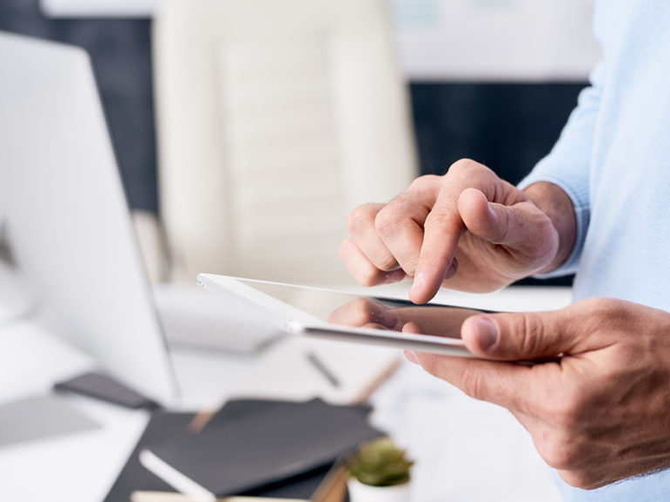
Out of the spot at pixel (369, 244) and the spot at pixel (640, 341), the one further from the camera is the spot at pixel (369, 244).
Out of the spot at pixel (113, 273) and the white tablet, the one further from the camera is the spot at pixel (113, 273).
From the spot at pixel (587, 426) to the white tablet at (349, 313) it is 14.0 cm.
From the lens, the spot at pixel (587, 426) is about 62.4 cm away.
Measured in 3D, the distance from the spot at pixel (640, 341) to the spot at pixel (113, 273) is 47.3 cm.
